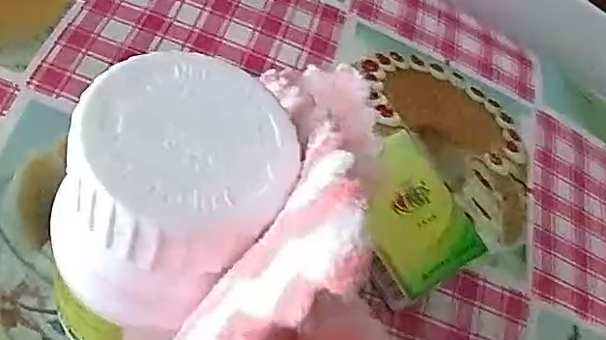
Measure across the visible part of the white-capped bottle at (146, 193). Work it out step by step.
Real size ≈ 6.5 cm
Edges: (68, 283), (249, 75)
Size in pixels = √((249 - 68)² + (283 - 75)²) = 276 px
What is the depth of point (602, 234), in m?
0.280
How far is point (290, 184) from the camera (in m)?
0.121
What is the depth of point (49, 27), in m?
0.242
